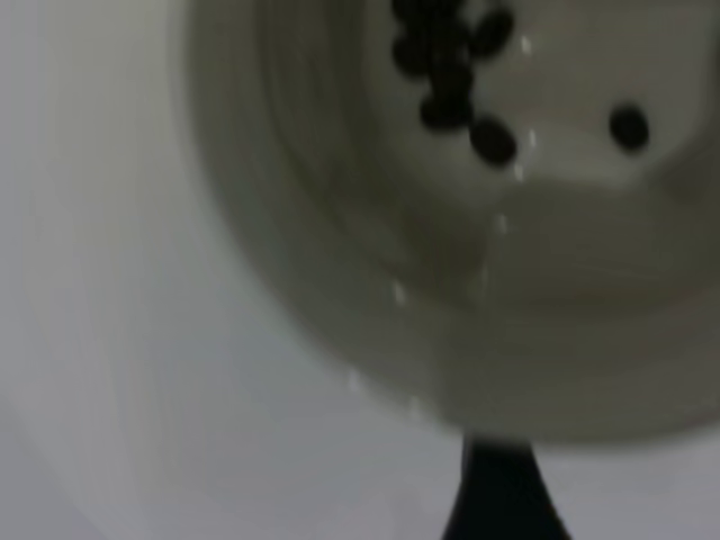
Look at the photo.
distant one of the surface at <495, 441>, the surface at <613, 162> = the surface at <613, 162>
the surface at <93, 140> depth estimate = 224 millimeters
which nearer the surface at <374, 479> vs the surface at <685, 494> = the surface at <685, 494>
